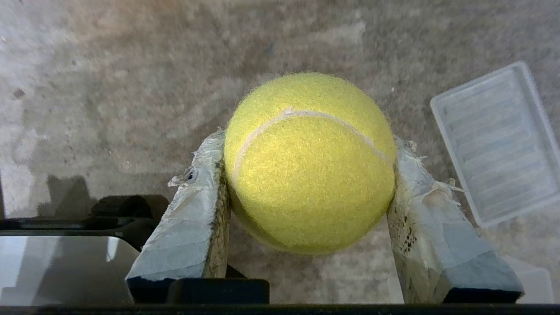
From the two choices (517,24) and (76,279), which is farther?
(517,24)

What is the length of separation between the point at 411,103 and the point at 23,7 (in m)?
0.796

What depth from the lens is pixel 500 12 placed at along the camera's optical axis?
536mm

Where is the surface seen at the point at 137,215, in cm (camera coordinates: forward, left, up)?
(54.3, 26.5, -10.9)

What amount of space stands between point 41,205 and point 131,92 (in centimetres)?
31.5

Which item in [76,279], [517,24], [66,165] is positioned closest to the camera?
[76,279]

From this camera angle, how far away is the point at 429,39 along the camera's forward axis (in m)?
0.547

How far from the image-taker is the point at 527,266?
55.9 centimetres

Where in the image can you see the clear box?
[499,142]

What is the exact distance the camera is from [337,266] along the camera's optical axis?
58.6cm

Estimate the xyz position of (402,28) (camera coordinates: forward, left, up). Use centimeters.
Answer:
(54.9, -23.0, 24.1)

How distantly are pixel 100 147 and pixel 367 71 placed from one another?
558 millimetres

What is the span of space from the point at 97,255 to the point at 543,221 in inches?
29.61

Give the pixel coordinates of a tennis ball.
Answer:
(309, 161)

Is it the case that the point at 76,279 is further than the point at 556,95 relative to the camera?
No

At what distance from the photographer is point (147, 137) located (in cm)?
59.7

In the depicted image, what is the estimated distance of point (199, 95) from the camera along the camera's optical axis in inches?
22.99

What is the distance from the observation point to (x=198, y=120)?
587 mm

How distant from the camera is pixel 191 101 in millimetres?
586
